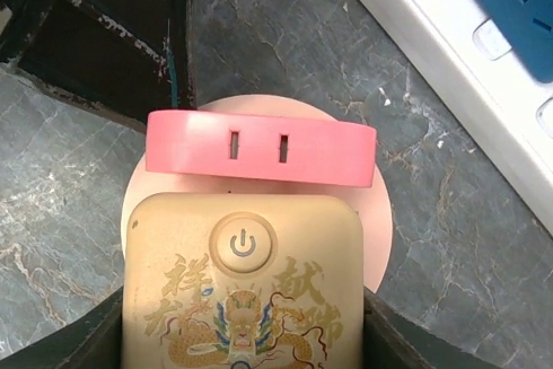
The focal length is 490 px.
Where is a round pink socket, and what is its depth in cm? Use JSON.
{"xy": [369, 200], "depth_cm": 19.0}
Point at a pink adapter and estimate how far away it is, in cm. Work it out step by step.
Location: (239, 146)
Edge pixels: (145, 138), (375, 155)
Apparent span = √((375 - 145)² + (155 - 138)²) = 231 px
Actual span ≈ 5.9 cm
Distance = focal length × actual span / apparent span = 490 × 5.9 / 231 = 12.5 cm
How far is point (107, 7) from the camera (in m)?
0.13
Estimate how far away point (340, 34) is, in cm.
22.2
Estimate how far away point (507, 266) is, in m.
0.23
